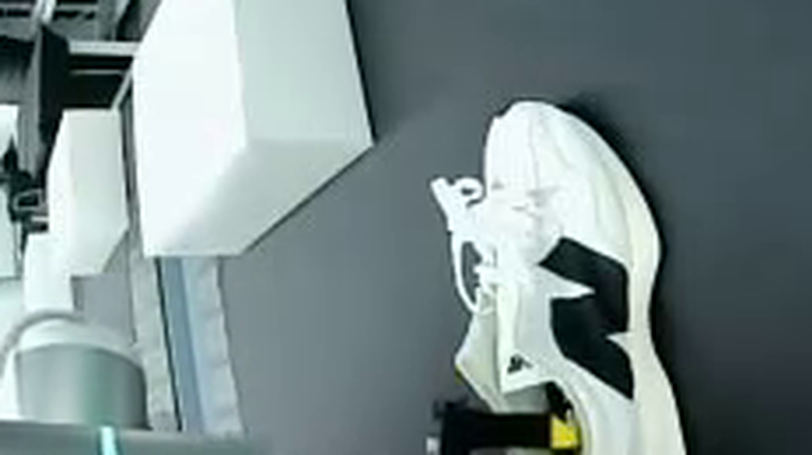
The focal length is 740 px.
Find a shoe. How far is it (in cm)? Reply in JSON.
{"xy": [554, 236], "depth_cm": 45.5}
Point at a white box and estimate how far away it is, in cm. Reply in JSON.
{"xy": [250, 113], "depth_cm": 64.7}
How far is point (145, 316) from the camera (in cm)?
151.4
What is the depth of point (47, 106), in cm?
324.6
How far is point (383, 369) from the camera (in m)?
0.741
